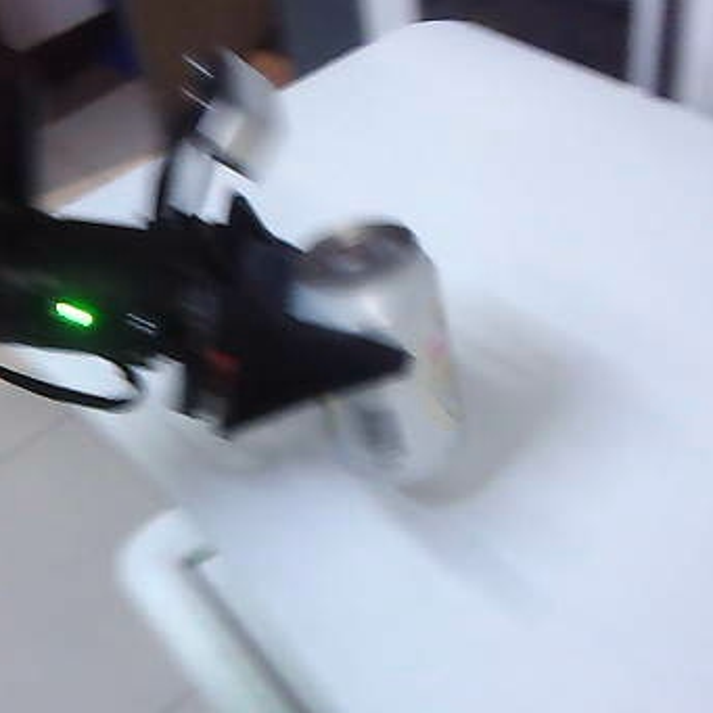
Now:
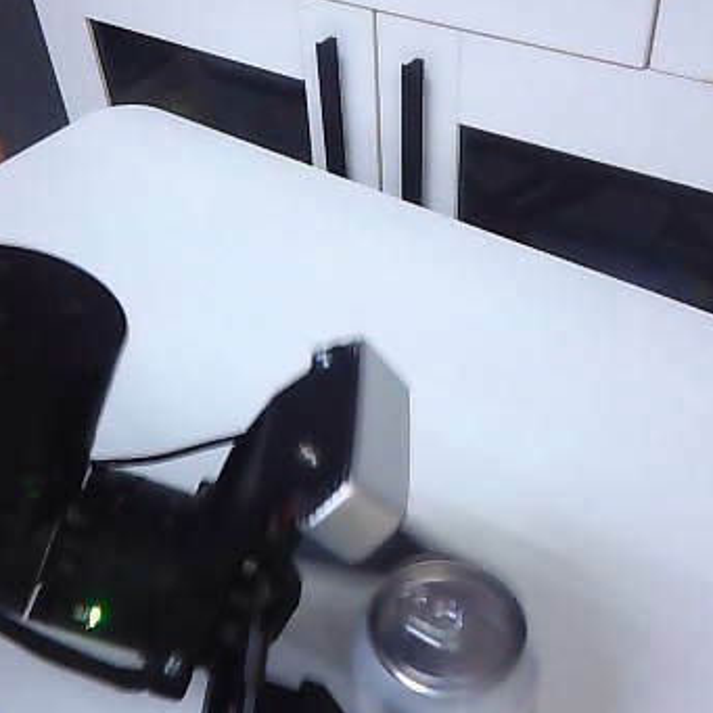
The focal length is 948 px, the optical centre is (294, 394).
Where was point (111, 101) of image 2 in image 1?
[420, 18]
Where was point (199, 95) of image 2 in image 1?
[516, 10]
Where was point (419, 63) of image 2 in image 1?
out of view
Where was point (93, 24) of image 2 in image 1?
out of view
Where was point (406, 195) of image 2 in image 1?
out of view
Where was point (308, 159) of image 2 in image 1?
[631, 84]
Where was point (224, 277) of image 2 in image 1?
[530, 205]
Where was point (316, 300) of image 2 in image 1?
[632, 237]
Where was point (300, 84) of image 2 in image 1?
out of view
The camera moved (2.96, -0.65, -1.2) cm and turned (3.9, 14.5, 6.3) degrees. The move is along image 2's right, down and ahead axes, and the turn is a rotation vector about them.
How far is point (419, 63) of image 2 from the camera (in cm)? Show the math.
Match in image 1: out of view, so can't triangulate
Depth ≈ 67.4 cm
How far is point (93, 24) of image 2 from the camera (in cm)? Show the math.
Match in image 1: out of view, so can't triangulate
Depth ≈ 88.6 cm
